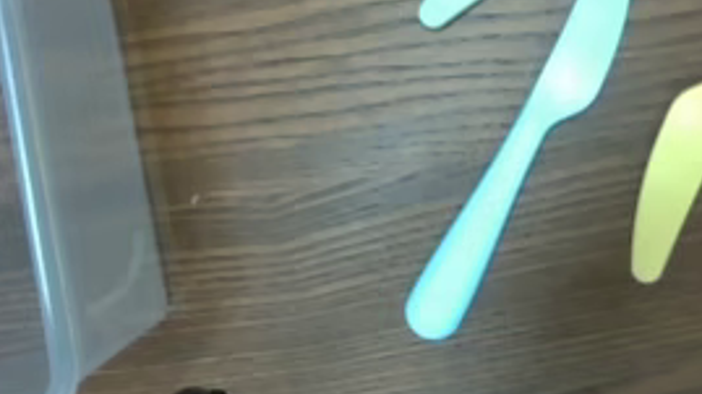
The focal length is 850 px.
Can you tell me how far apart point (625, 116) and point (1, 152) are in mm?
250

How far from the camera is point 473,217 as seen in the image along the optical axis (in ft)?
1.052

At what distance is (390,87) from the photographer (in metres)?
0.328

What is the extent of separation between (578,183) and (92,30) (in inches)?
7.56

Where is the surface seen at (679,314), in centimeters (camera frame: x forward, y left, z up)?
(31.2, -12.5, -4.5)

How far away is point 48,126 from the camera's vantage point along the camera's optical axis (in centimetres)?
26.0

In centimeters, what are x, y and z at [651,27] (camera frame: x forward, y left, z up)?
(30.5, -11.3, 6.4)

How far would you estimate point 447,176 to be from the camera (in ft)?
1.070

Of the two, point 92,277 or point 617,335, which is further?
point 617,335

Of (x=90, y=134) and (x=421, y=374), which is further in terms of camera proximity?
(x=421, y=374)

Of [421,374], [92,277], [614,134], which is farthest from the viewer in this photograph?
[421,374]

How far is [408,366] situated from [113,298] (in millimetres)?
112

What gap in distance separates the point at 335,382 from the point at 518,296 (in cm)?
7.9

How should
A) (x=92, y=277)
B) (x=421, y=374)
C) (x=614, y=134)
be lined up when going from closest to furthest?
1. (x=92, y=277)
2. (x=614, y=134)
3. (x=421, y=374)

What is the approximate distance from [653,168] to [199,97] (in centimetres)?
17.9

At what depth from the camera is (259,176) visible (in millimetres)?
342

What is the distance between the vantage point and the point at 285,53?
33.5 cm

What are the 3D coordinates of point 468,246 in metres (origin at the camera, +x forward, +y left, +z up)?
(0.322, -0.045, -0.019)

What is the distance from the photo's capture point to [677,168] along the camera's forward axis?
0.303 meters

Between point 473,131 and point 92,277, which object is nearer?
point 92,277

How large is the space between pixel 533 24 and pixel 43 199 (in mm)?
180

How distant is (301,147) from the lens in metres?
0.337

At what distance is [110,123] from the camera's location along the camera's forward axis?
328 millimetres
